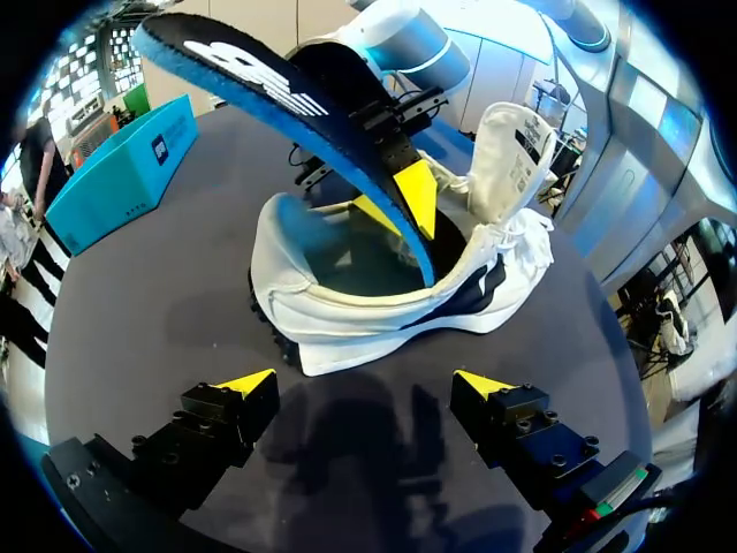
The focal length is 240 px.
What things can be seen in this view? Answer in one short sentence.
A white shoe, a black and blue insole, a teal bin, black grippers with yellow tips, a robot arm and some people are in view.
How far away from the viewer does pixel column 179, row 309 sit? Answer in centimeters. A rough figure will do.
20 centimetres.
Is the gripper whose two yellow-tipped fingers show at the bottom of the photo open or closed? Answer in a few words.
It is open.
Can you tell me whether pixel column 185, row 316 or pixel column 432, row 485 is closer to the camera?
Pixel column 432, row 485.
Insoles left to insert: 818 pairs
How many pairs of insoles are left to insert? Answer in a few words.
818 pairs
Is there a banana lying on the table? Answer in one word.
No
Which one is more in the foreground, the sneaker near column 380, row 311 or pixel column 288, row 123?
Pixel column 288, row 123.
Pixel column 179, row 309 to the sneaker near column 380, row 311, how far? Answer in centimeters. A rough figure will do.
21 centimetres.
